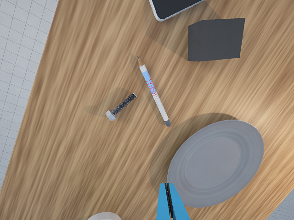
**Question:** Given 14 centimeters, is the bolt seen at (119, 107) nearer the camera than that? Answer in JSON.
**Answer:** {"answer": false}

**Question:** The pencil seen at (154, 92) vs the plate seen at (216, 163), which is nearer the lens? Answer in JSON.
**Answer:** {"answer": "pencil"}

**Question:** Tell me which of pixel (236, 95) and the block seen at (215, 39) is more distant from the lens. Answer in JSON.
**Answer:** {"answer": "pixel (236, 95)"}

**Question:** Is the camera more than 50 centimeters away from pixel (179, 61)? Answer in JSON.
**Answer:** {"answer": false}

**Question:** Say the depth of pixel (253, 95). In centimetres, please. Answer in JSON.
**Answer:** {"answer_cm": 32.5}

**Question:** Report the depth value at pixel (130, 43). In centimetres, please. Answer in JSON.
**Answer:** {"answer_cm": 23.8}

**Question:** What's the range from the camera to pixel (107, 16), in centimetres? Answer in JSON.
**Answer:** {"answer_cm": 21.8}

